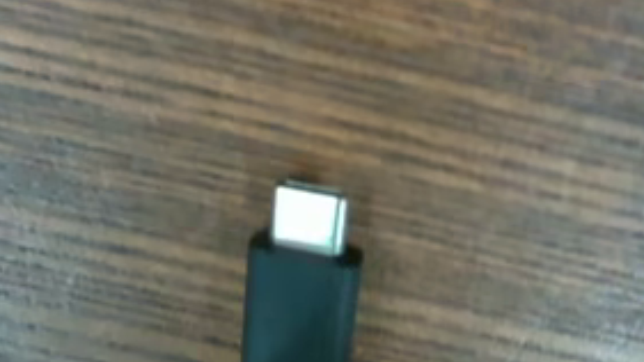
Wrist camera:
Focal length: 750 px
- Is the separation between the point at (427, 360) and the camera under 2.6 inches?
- no
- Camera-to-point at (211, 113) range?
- I'd estimate 3.0 inches.
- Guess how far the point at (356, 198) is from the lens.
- Somewhere near 3.1 inches.
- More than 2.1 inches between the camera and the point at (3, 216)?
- yes
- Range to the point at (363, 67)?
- 2.9 inches from the camera.
